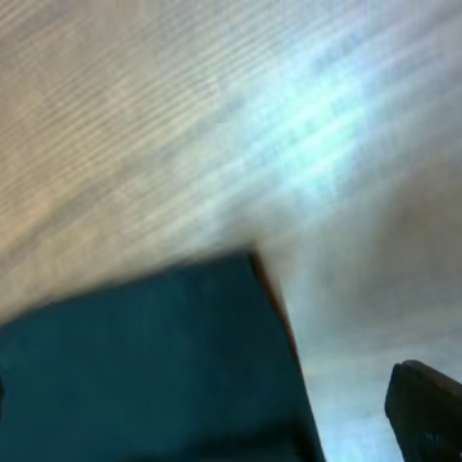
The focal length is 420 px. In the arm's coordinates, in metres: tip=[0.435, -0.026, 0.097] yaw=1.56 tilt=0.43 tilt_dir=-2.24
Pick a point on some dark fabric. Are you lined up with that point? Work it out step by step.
Dark fabric: at (148, 367)
Spot straight below the gripper: (271, 270)
Error right in the picture ≈ -0.063 m
Error up in the picture ≈ -0.060 m
Picture right, in the arm's axes = (cos(yaw), sin(yaw)) = (cos(1.56), sin(1.56)) = (0.011, 1.000)
Picture up, in the arm's axes = (-sin(yaw), cos(yaw)) = (-1.000, 0.011)
Move = error right × picture right + error up × picture up = -0.063 × (0.011, 1.000) + (-0.060) × (-1.000, 0.011) = (0.059, -0.064) m
Target = tip + move = (0.435, -0.026) + (0.059, -0.064) = (0.494, -0.090) m
Distance to move = √(0.059² + (-0.064)²) = 0.087 m
Lined up (within 0.02 m)? 0.087 ≥ 0.02, so no
